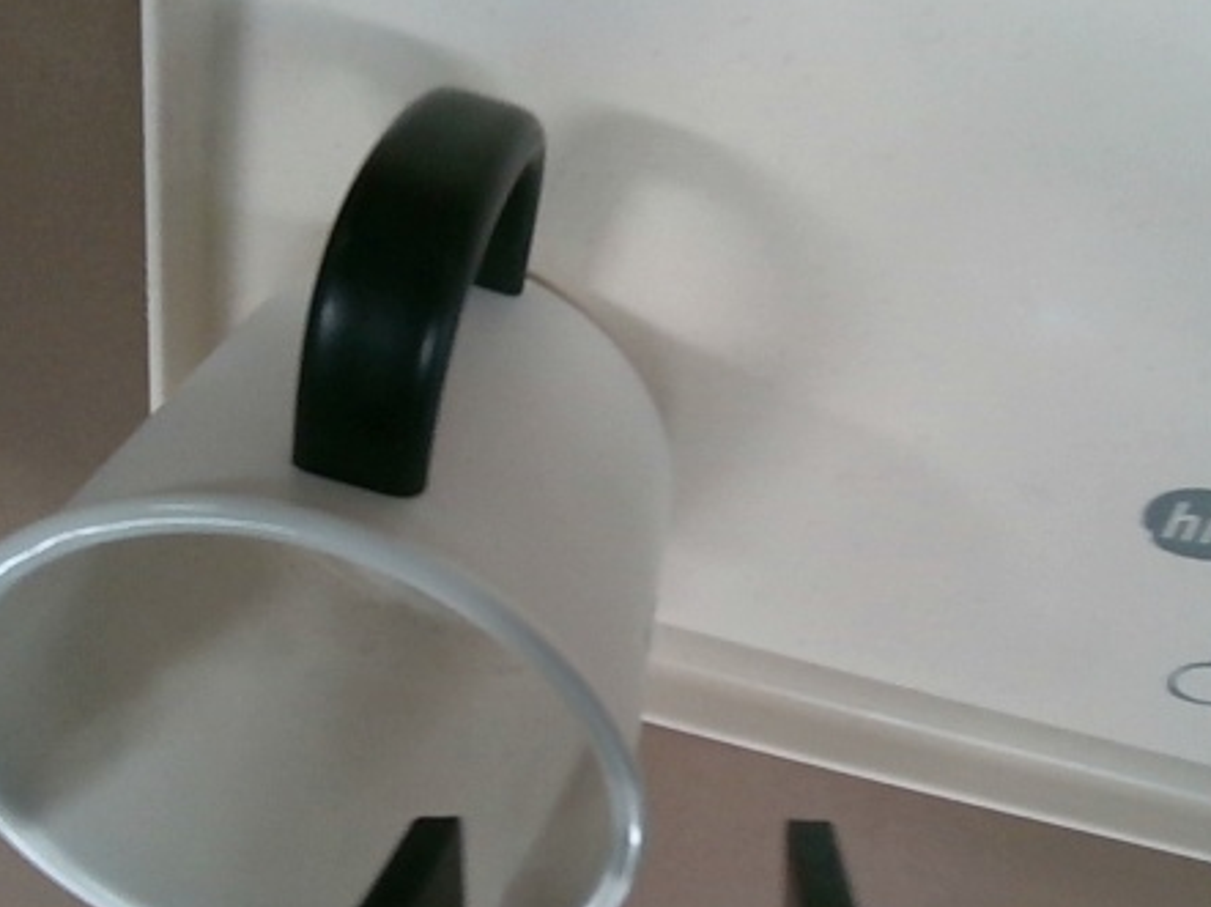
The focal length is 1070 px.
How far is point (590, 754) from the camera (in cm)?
16.9
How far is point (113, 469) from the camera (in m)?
0.12
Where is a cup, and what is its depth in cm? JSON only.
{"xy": [204, 683], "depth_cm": 17.8}
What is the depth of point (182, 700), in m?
0.17
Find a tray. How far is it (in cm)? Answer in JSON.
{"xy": [1050, 217], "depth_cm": 17.1}
